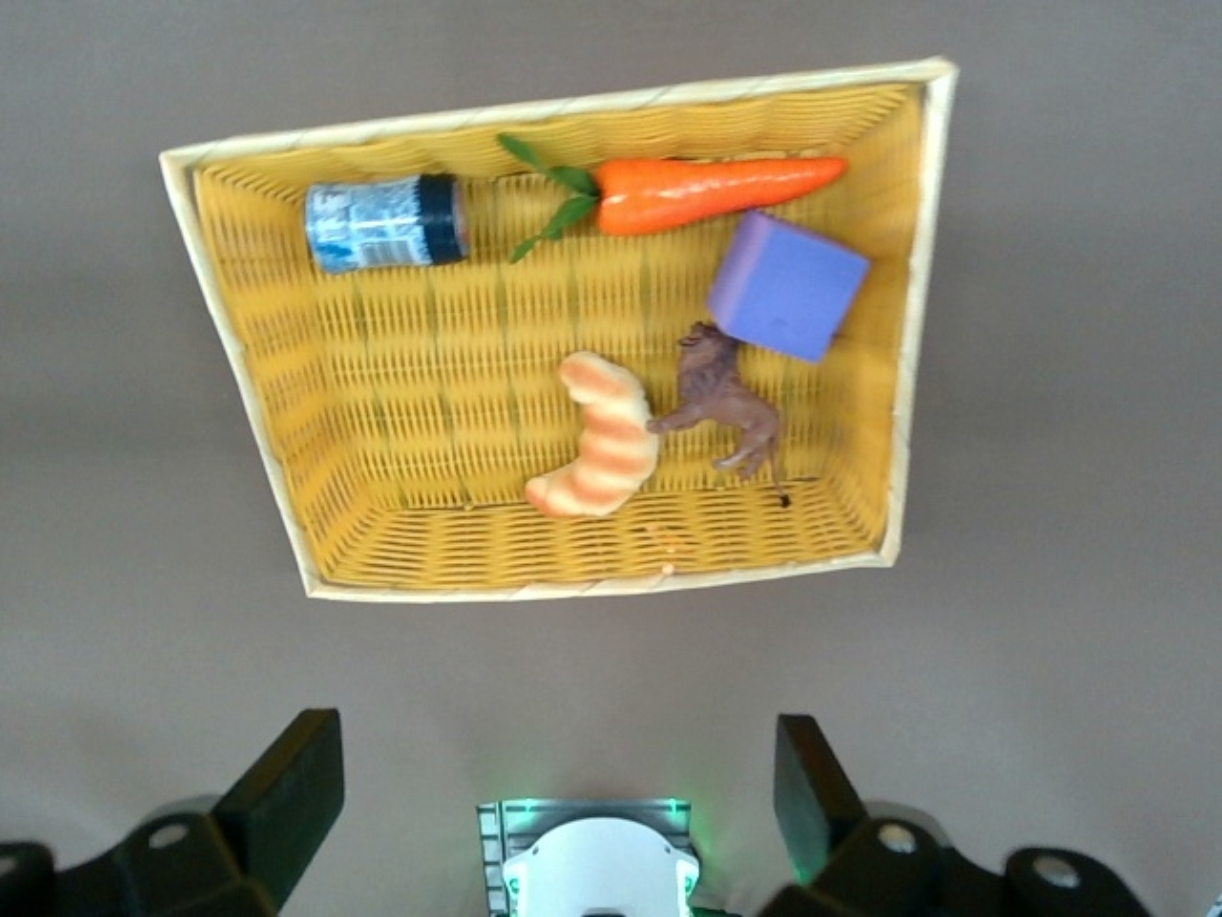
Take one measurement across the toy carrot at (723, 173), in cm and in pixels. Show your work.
Real size ≈ 15.3 cm
Edge pixels: (572, 190), (843, 160)
Apparent size = √((843 − 572)² + (190 − 160)²) = 273 px
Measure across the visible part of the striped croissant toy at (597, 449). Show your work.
Real size ≈ 10.1 cm
Edge pixels: (580, 514), (621, 367)
Apparent size = √((621 − 580)² + (514 − 367)²) = 153 px
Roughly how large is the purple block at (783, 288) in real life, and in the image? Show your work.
Real size ≈ 7.8 cm
Edge pixels: (722, 262), (845, 315)
Apparent size = √((845 − 722)² + (315 − 262)²) = 134 px
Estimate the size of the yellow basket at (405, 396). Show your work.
Real size ≈ 38.6 cm
Edge pixels: (242, 388), (922, 309)
Apparent size = √((922 − 242)² + (388 − 309)²) = 685 px
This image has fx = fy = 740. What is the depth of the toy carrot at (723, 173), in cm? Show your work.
Depth = focal length × real size / apparent size = 740 × 15.3 / 273 = 41.5 cm
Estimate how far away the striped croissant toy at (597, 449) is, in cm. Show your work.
Depth = focal length × real size / apparent size = 740 × 10.1 / 153 = 48.8 cm
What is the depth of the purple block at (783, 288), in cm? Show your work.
Depth = focal length × real size / apparent size = 740 × 7.8 / 134 = 43.1 cm
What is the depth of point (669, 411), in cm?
49.4
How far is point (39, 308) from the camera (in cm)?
45.6
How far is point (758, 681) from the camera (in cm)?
60.7
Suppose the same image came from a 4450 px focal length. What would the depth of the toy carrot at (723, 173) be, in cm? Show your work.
Depth = focal length × real size / apparent size = 4450 × 15.3 / 273 = 249.4 cm
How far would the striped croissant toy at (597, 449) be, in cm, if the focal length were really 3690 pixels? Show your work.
Depth = focal length × real size / apparent size = 3690 × 10.1 / 153 = 243.6 cm
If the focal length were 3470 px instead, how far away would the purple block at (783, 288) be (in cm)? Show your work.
Depth = focal length × real size / apparent size = 3470 × 7.8 / 134 = 202.0 cm
